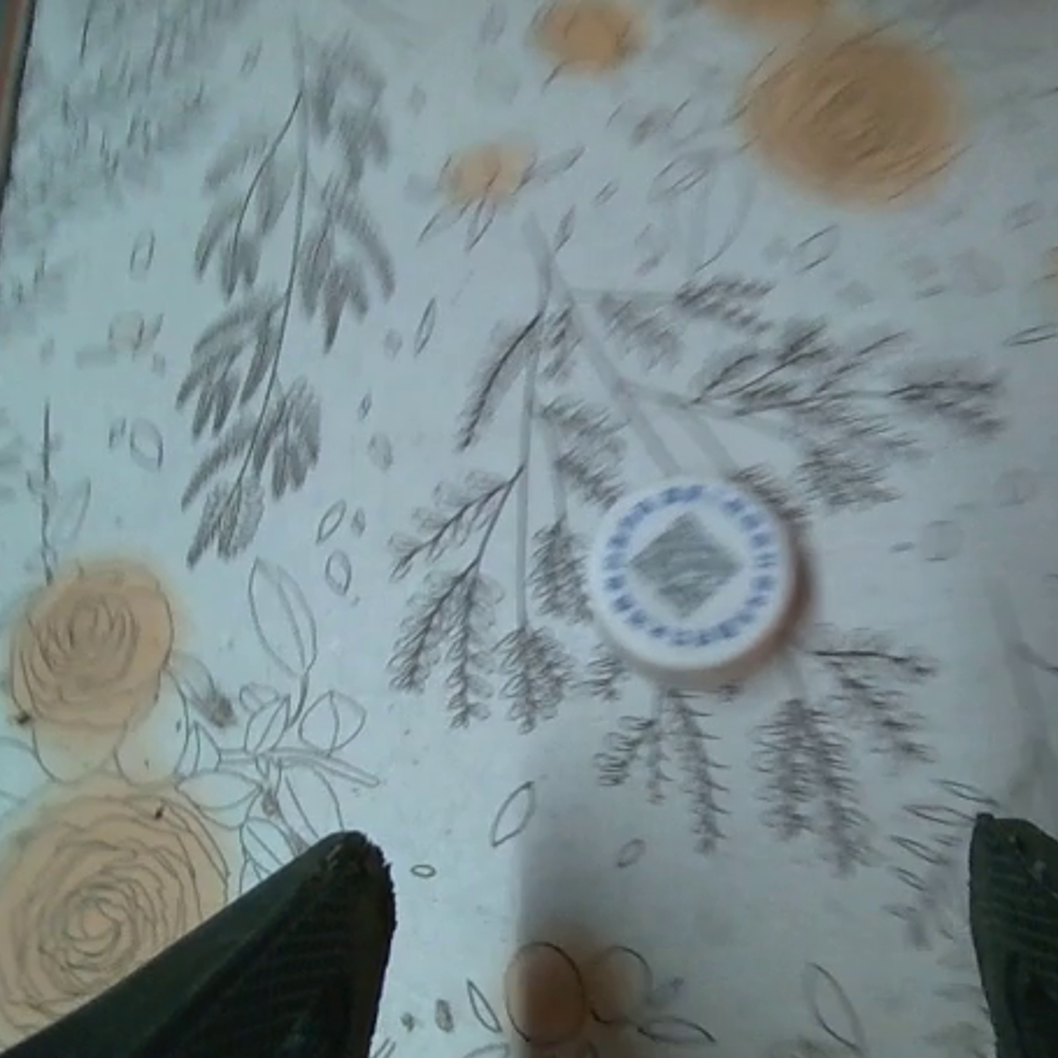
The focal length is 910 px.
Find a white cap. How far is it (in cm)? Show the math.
Position in the image: (694, 575)
Edge pixels: (589, 582), (798, 582)
Size in pixels = 798 - 589 = 209 px
Actual size ≈ 3.0 cm
Depth = focal length × actual size / size in pixels = 910 × 3.0 / 209 = 13.1 cm
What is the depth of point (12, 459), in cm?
15.1
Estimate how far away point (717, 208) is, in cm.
16.0
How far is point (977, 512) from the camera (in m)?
0.140
